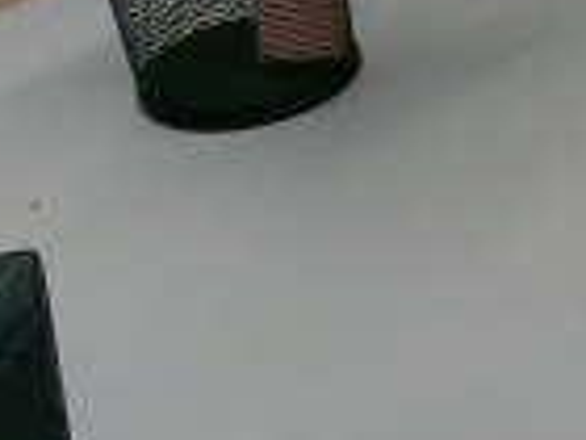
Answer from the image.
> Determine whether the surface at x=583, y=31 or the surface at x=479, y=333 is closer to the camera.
The surface at x=479, y=333
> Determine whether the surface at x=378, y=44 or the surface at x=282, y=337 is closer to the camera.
The surface at x=282, y=337
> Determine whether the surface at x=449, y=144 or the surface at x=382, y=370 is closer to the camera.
The surface at x=382, y=370
